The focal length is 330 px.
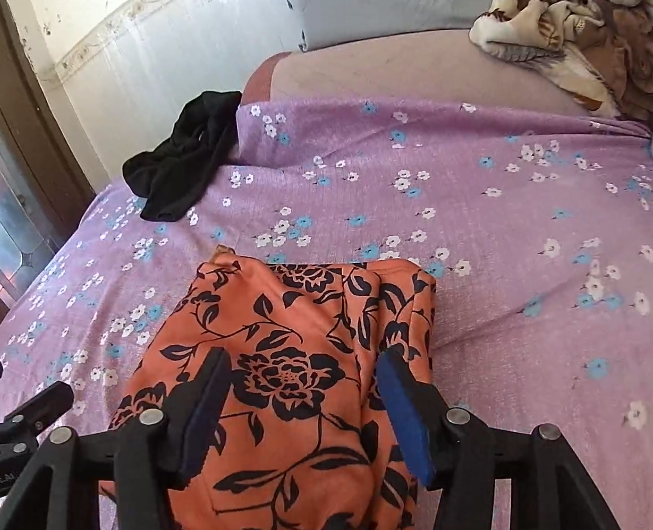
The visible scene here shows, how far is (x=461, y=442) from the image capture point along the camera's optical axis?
0.067 metres

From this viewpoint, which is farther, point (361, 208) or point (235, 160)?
point (235, 160)

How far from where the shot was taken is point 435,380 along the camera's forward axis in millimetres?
233

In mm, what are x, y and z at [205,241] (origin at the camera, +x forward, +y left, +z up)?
(477, 185, 37)

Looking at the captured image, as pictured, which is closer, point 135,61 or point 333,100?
point 333,100

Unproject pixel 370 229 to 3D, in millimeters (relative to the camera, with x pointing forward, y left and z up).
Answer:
(395, -54, 43)

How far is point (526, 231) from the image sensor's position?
32.4 centimetres

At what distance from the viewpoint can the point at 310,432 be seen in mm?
168

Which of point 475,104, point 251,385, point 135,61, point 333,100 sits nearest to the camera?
point 251,385

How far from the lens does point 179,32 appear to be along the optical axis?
703 millimetres

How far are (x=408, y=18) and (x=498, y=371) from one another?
2.135 ft

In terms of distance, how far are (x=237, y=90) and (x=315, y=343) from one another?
33.46 inches

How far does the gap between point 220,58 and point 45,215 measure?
0.841m

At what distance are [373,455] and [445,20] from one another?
2.367 feet

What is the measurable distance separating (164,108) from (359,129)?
0.738m

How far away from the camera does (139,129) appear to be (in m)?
0.959

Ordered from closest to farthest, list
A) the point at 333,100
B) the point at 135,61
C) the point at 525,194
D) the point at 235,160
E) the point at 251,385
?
the point at 251,385, the point at 525,194, the point at 333,100, the point at 235,160, the point at 135,61

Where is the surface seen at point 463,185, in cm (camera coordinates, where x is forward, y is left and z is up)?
(41.8, -19.1, 11.0)

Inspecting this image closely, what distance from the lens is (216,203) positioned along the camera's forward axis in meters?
0.554

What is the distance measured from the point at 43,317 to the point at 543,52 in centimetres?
101.7

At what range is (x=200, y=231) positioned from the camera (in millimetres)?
504

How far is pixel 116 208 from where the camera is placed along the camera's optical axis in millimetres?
685

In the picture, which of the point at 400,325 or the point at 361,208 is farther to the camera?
the point at 361,208
